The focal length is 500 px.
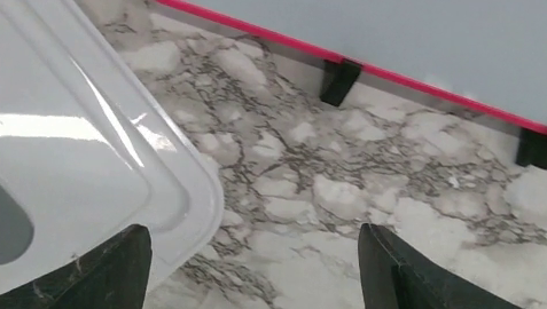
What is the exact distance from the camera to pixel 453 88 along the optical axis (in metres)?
0.30

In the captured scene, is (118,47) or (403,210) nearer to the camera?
(118,47)

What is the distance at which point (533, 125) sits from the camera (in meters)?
0.32

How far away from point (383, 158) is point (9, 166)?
221mm

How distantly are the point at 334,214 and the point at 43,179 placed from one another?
17.2 cm

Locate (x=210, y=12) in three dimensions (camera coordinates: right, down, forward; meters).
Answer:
(-0.035, -0.079, 0.281)

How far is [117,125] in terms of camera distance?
0.912 feet

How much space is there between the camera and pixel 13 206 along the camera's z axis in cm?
26.3

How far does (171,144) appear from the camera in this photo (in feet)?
0.93

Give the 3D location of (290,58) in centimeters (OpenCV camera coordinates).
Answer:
(1.1, -6.0, 31.5)

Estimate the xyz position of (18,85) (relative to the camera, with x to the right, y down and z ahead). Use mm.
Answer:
(-136, -37, 268)

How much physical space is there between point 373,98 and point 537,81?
98mm

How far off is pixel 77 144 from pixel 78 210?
3.6cm

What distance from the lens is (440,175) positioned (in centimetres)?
33.5

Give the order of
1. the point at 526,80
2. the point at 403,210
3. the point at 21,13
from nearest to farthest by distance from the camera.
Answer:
the point at 21,13 < the point at 526,80 < the point at 403,210

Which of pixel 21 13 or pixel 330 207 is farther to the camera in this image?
pixel 330 207

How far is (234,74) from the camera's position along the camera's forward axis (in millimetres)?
307

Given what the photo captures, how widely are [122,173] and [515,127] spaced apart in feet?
0.88

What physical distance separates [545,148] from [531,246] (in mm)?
76

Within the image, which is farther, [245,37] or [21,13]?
[245,37]

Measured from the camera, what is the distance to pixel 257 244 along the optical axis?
0.31m

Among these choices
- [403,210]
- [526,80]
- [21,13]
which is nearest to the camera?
[21,13]

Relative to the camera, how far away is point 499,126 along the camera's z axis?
1.136 ft
